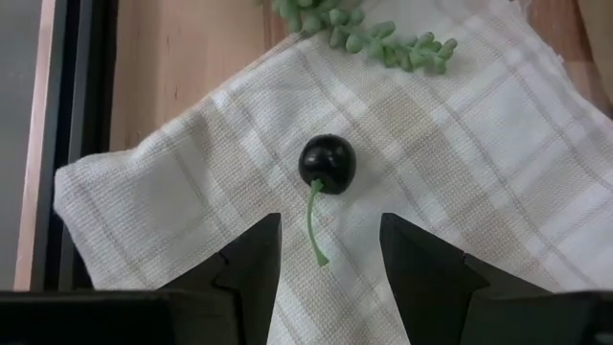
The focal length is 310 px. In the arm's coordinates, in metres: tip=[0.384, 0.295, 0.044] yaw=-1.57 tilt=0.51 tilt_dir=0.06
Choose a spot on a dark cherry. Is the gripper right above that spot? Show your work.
Dark cherry: at (327, 160)
Where the gripper would land: (334, 228)
Gap right in the image ~ -0.003 m
Gap up in the image ~ 0.028 m
Image right, in the arm's axes = (cos(yaw), sin(yaw)) = (cos(-1.57), sin(-1.57)) = (0.001, -1.000)
Image up, in the arm's axes = (-sin(yaw), cos(yaw)) = (1.000, 0.001)
Move = gap right * image right + gap up * image up = -0.003 * (0.001, -1.000) + 0.028 * (1.000, 0.001) = (0.028, 0.003) m
Target = tip + move = (0.384, 0.295) + (0.028, 0.003) = (0.412, 0.298) m
Distance to move = sqrt(0.028**2 + 0.003**2) = 0.028 m
Lined up (within 0.02 m)? 0.028 >= 0.02, so no
